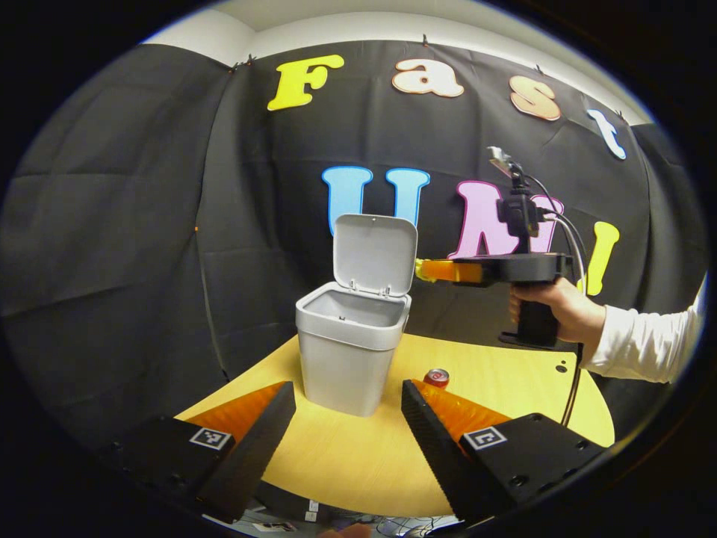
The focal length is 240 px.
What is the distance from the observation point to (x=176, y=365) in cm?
61.8

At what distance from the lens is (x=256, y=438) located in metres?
0.069

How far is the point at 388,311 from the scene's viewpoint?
21.97 inches

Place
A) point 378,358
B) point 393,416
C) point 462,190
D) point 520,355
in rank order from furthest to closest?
point 520,355 > point 462,190 > point 393,416 > point 378,358

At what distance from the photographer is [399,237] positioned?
0.502 m

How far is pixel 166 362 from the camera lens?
57.8 centimetres

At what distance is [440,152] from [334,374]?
2.311ft

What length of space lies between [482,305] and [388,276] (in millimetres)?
419

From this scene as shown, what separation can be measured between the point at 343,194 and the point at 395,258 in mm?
325

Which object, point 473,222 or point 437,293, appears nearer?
point 473,222

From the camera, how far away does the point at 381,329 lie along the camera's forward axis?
1.204 ft

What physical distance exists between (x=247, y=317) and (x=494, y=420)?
3.129 feet

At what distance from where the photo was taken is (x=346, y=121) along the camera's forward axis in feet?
2.039

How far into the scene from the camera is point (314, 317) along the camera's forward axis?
1.272ft

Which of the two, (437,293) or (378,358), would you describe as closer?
(378,358)

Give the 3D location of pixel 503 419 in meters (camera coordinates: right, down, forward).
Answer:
(0.068, 0.077, 0.073)

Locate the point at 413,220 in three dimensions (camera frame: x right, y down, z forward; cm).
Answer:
(16.3, -16.5, 68.3)

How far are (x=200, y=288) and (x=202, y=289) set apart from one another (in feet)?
0.040

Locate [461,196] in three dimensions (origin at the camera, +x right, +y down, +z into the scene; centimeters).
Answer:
(30.2, -24.2, 62.2)

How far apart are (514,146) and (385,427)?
927mm

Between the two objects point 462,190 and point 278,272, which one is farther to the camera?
point 278,272

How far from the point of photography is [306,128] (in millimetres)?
654

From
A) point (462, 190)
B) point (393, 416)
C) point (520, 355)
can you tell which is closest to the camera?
point (393, 416)
